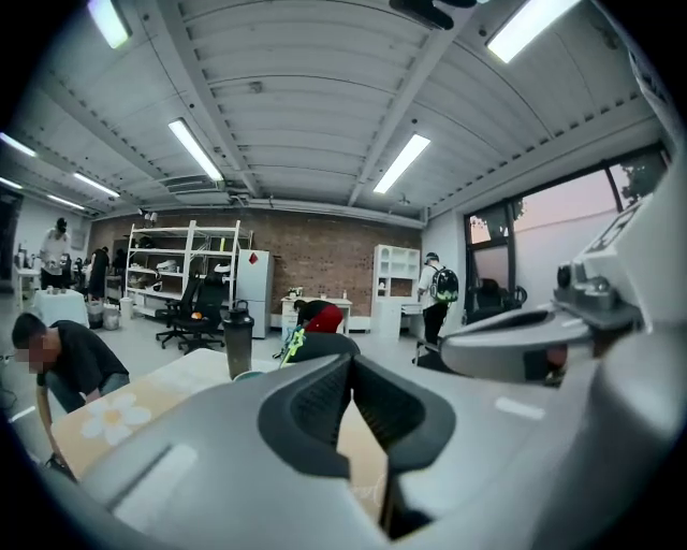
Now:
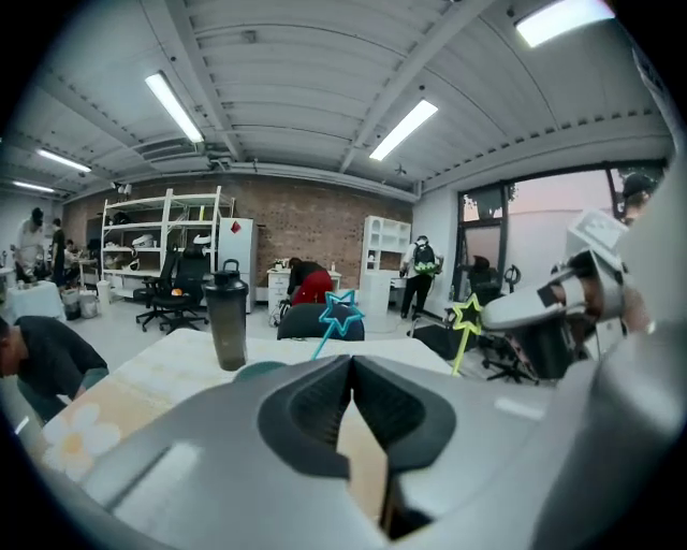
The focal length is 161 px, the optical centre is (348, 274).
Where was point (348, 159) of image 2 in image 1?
[355, 193]
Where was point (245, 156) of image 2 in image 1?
[261, 193]
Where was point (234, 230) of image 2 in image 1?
[252, 261]
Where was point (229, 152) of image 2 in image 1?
[247, 189]
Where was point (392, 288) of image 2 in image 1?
[403, 314]
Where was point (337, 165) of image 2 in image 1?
[346, 199]
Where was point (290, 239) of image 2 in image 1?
[303, 268]
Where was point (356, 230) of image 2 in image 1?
[367, 259]
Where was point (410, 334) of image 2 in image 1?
[415, 362]
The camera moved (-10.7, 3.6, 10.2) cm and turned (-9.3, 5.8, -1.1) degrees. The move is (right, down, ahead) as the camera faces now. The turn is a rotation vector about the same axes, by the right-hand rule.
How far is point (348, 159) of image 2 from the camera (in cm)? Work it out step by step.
Same point in image 1: (355, 193)
Lens distortion: too large to triangulate
Depth: about 232.9 cm
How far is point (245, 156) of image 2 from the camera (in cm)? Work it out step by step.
Same point in image 1: (261, 193)
Lens distortion: too large to triangulate
Depth: about 229.3 cm
